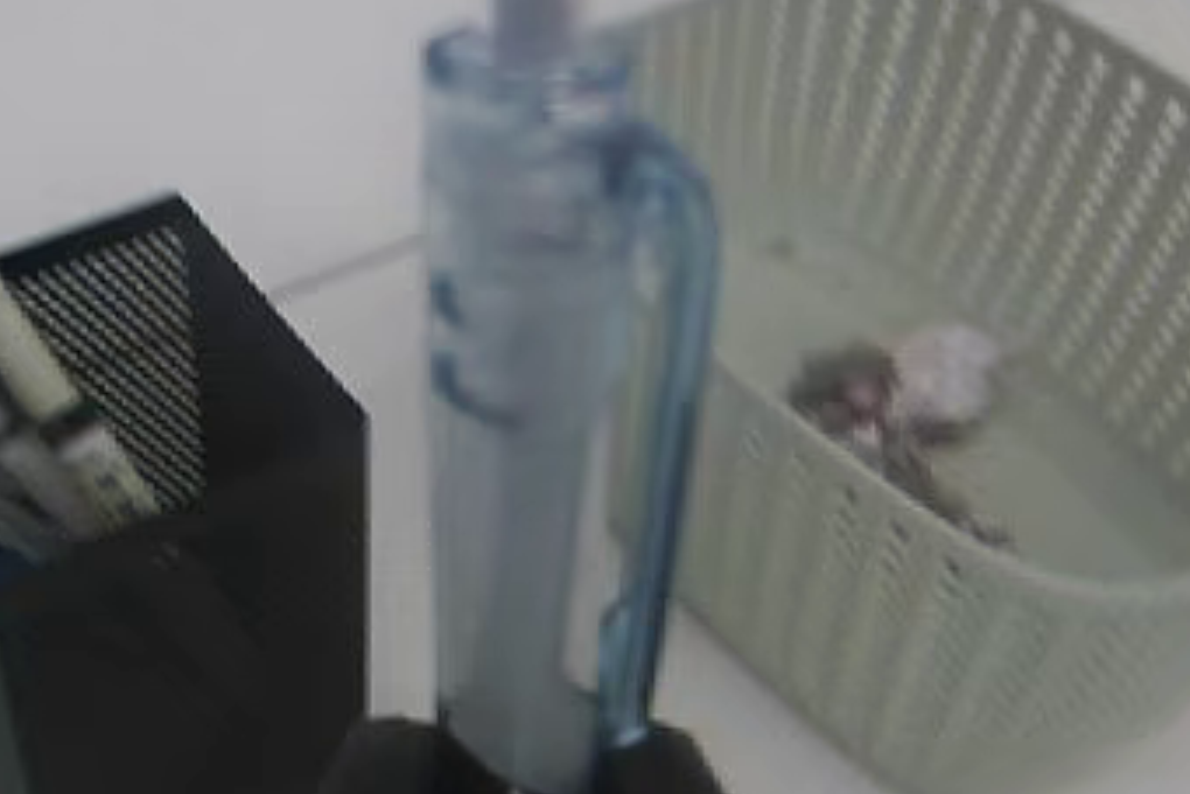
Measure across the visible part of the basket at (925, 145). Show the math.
Actual span ≈ 17.1 cm
Opposite edges: (692, 606), (1133, 54)
Span in the image = √((1133 − 692)² + (606 − 54)²) = 707 px
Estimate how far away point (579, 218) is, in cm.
9.0
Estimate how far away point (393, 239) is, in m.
0.49
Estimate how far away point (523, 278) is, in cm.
9.1
